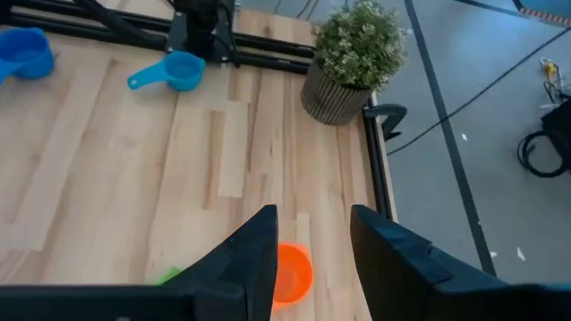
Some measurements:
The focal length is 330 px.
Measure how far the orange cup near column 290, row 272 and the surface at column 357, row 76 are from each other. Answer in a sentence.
The Euclidean distance from the orange cup near column 290, row 272 to the surface at column 357, row 76 measures 33.8 centimetres.

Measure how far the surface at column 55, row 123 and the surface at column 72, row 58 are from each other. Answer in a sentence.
The Euclidean distance from the surface at column 55, row 123 to the surface at column 72, row 58 measures 14.8 centimetres.

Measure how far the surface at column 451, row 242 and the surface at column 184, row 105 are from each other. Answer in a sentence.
The Euclidean distance from the surface at column 451, row 242 to the surface at column 184, row 105 measures 159.7 centimetres.

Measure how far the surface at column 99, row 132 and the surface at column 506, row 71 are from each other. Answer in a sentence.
The Euclidean distance from the surface at column 99, row 132 to the surface at column 506, row 71 measures 299.7 centimetres.

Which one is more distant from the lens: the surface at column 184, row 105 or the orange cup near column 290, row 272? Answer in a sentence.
Between the surface at column 184, row 105 and the orange cup near column 290, row 272, the more distant from the lens is the surface at column 184, row 105.

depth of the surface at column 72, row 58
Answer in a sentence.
The distance between the lens and the surface at column 72, row 58 is 60.9 centimetres.

